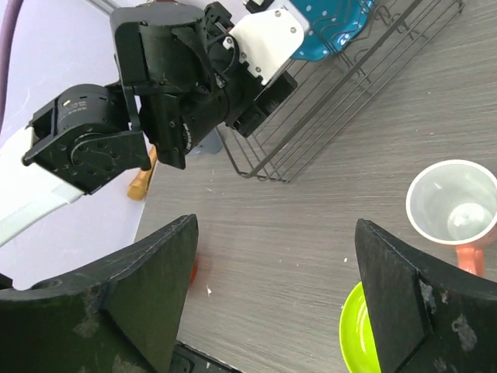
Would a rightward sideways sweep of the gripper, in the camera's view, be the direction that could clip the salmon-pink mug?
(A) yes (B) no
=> A
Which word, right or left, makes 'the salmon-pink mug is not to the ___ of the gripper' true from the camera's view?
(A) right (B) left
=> B
